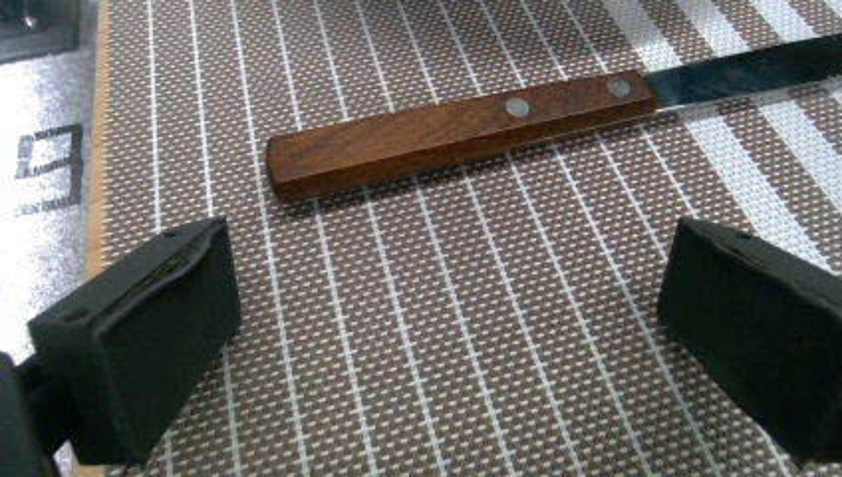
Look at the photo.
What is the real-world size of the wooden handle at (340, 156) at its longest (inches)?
4 inches.
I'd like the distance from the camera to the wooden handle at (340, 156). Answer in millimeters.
100 millimeters.
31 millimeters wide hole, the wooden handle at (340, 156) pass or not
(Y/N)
Y.
